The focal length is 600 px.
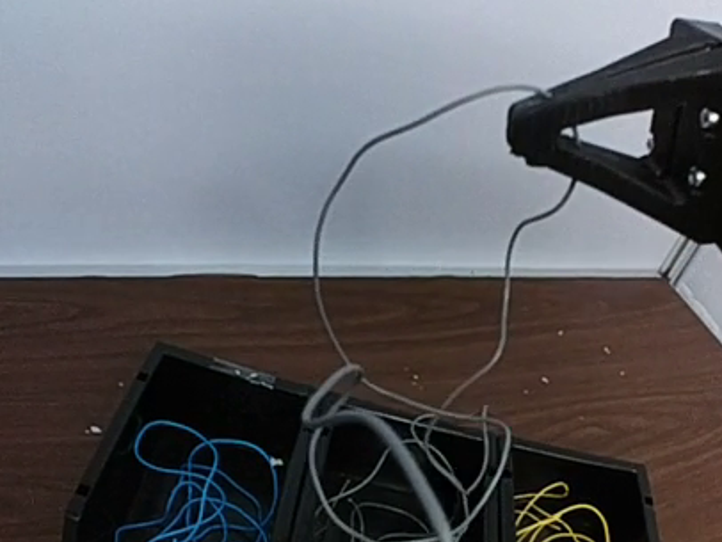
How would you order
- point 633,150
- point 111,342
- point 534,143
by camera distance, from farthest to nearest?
point 633,150
point 111,342
point 534,143

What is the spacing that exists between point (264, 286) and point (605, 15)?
442 millimetres

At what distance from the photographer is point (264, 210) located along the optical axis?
0.59 m

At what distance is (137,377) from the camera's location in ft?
1.20

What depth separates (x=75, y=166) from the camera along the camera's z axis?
498mm

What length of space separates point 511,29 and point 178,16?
0.999ft

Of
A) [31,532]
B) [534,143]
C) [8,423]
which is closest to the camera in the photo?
[534,143]

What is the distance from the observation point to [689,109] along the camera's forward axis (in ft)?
0.55

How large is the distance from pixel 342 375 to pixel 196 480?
0.17m

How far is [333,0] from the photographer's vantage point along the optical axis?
47.4cm

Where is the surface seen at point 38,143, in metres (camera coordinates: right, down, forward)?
(-0.287, -0.112, 0.473)

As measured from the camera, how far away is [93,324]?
1.607 feet

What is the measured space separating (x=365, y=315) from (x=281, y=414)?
20.4cm

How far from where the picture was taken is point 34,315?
480 mm

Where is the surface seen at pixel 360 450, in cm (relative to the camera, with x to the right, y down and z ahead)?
(-0.2, 12.4, 40.2)

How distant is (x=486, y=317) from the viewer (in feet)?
2.05

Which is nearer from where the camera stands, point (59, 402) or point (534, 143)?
point (534, 143)

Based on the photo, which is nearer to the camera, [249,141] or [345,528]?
[345,528]

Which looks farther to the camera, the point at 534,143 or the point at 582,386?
the point at 582,386

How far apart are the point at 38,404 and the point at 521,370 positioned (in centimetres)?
44.0

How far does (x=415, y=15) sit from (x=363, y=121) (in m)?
0.11

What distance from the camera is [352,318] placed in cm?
57.6

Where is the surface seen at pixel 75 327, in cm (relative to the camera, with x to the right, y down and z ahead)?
(-24.9, 4.7, 48.1)
